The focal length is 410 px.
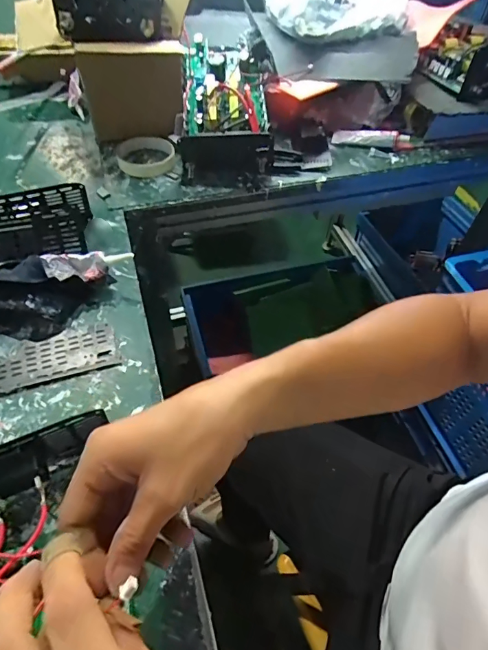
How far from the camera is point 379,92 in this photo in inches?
24.98

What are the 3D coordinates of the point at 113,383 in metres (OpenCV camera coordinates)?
(-0.124, 0.056, 0.392)

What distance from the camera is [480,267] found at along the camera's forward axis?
28.73 inches

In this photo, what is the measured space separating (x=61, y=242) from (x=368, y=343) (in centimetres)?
35.4

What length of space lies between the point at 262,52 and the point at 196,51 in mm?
121

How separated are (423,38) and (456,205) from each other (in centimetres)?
65.6

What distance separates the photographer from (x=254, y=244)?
152.2 cm

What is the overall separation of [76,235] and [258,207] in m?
0.271

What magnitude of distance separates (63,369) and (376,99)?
0.606m

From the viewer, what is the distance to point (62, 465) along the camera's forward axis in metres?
0.344

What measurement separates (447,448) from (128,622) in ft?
2.575

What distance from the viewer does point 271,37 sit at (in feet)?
2.312

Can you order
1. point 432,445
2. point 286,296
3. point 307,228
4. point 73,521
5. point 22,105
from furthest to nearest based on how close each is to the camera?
point 307,228
point 286,296
point 432,445
point 22,105
point 73,521

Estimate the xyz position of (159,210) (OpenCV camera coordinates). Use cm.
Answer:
(-11.7, -15.8, 56.7)

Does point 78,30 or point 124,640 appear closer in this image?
point 124,640

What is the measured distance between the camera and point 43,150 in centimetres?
63.6

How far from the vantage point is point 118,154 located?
621 millimetres

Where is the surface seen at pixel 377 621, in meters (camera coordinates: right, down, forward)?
(0.133, 0.296, 0.410)

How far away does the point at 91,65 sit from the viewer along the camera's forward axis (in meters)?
0.515

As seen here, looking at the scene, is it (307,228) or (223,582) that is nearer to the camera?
(223,582)

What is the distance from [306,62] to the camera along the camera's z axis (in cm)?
70.7

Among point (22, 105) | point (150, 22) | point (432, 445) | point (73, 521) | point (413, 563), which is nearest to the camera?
point (73, 521)

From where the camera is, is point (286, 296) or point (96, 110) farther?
point (286, 296)
